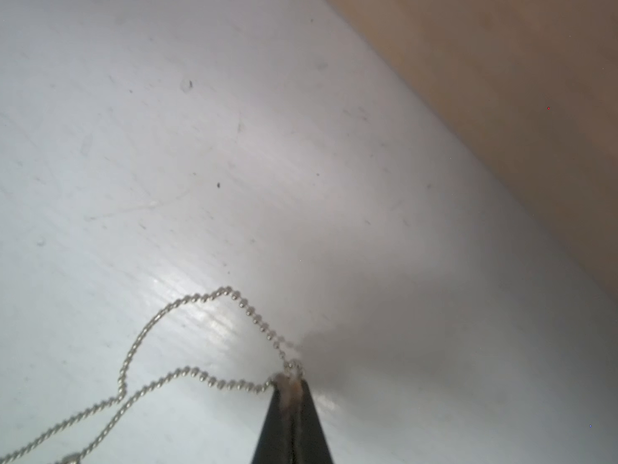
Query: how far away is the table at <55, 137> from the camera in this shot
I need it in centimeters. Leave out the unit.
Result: 9.3
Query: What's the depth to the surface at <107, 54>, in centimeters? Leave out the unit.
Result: 9.1
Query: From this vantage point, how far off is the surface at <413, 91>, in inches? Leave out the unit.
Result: 3.8
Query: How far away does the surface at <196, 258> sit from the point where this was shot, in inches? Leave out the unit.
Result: 3.9
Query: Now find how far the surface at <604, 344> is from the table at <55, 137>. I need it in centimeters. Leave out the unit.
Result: 20.7
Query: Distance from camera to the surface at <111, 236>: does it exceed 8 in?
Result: no
